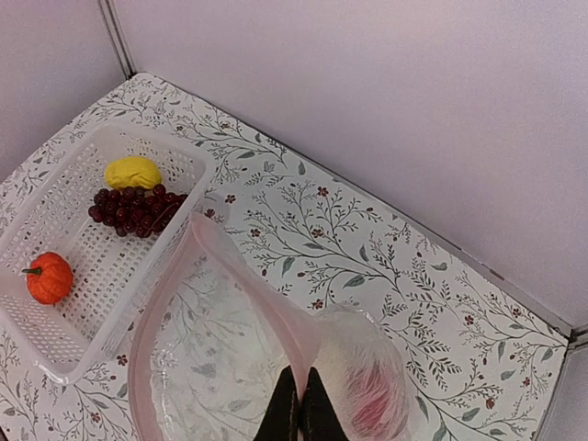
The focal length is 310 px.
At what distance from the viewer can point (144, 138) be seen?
0.427 meters

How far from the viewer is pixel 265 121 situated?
55.6cm

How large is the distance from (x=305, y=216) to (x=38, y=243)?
0.438 m

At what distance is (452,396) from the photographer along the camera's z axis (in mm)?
330

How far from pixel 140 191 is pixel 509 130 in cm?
49.5

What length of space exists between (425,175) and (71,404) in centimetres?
60.2

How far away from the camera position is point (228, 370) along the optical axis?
32.6 cm

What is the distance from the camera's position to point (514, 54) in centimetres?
22.1

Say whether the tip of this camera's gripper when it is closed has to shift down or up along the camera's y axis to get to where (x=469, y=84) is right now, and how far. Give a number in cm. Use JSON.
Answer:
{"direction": "up", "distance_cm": 19.5}

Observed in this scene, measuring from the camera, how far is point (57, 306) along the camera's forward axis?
376mm

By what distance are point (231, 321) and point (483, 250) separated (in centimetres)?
38.4

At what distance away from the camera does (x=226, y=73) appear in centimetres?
52.0

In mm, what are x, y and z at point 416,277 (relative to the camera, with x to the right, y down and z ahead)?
(173, 83, 420)

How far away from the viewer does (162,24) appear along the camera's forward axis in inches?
20.30

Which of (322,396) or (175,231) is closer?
(322,396)

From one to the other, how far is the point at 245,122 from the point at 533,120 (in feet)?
1.614

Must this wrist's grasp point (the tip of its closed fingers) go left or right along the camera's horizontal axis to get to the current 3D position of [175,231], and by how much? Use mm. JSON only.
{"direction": "left", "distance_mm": 139}

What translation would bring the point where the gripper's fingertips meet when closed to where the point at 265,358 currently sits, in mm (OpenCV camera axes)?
(-35, 108, 241)

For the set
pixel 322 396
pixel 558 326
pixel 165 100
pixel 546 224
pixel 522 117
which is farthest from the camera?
pixel 165 100

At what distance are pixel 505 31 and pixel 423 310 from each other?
35.3 centimetres

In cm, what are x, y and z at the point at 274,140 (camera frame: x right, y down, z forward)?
(-4.0, -14.8, 57.9)

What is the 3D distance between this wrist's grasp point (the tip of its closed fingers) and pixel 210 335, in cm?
28.7

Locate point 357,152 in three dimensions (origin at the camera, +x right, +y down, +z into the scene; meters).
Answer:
(0.096, -0.101, 0.469)

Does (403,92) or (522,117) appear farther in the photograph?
(403,92)

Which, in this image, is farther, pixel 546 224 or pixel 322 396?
pixel 546 224

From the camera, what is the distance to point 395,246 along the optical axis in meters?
0.445

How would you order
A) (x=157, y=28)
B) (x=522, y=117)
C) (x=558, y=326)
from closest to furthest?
1. (x=522, y=117)
2. (x=558, y=326)
3. (x=157, y=28)
